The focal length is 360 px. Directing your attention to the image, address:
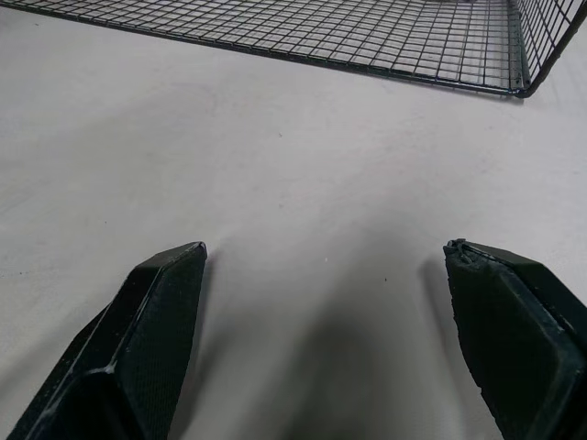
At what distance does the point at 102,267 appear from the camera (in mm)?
108

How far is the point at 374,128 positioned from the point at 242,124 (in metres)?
0.059

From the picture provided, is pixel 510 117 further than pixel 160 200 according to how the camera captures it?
Yes

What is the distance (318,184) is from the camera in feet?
0.442

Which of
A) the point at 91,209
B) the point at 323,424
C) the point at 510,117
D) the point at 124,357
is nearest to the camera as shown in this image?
the point at 124,357

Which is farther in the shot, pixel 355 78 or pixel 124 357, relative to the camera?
pixel 355 78

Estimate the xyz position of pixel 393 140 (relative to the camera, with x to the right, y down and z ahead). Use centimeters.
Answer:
(4.5, -3.4, 15.5)

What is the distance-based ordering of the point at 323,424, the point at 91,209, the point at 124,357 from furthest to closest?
the point at 91,209 → the point at 323,424 → the point at 124,357

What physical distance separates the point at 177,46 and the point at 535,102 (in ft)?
0.666

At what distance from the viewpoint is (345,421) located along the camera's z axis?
0.082 meters

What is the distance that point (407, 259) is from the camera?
11.3 centimetres

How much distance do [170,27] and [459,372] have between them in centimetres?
25.6

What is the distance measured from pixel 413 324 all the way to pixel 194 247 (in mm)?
62

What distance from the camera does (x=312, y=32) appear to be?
23.4 cm

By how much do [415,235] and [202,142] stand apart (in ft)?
0.303

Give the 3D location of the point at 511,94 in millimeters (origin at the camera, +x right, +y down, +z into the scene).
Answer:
(112, -63, 180)

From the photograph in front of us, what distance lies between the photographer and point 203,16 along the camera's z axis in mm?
254

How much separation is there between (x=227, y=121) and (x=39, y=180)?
0.078 meters

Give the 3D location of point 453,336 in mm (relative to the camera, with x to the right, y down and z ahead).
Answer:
(44, 32, 96)

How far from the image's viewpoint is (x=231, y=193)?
131 mm

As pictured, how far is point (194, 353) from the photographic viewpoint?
0.303 ft

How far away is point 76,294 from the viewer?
10.1cm

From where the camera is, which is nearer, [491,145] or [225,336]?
[225,336]
